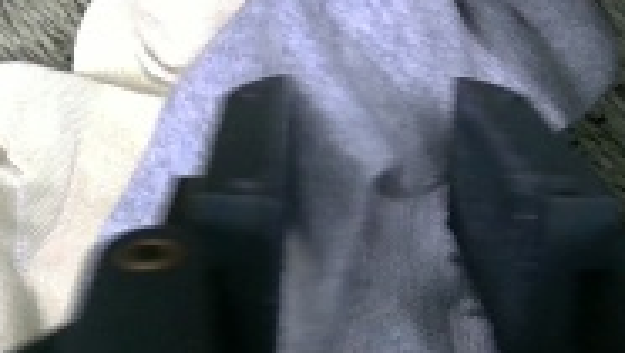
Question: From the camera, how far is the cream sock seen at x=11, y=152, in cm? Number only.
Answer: 17.0

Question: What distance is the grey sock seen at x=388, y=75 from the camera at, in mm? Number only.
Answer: 109

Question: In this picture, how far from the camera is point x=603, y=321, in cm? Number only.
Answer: 7.2

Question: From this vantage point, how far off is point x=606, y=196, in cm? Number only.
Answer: 7.5

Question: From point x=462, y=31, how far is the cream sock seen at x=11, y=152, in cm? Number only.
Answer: 11.2

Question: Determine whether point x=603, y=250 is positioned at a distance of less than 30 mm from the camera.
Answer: No

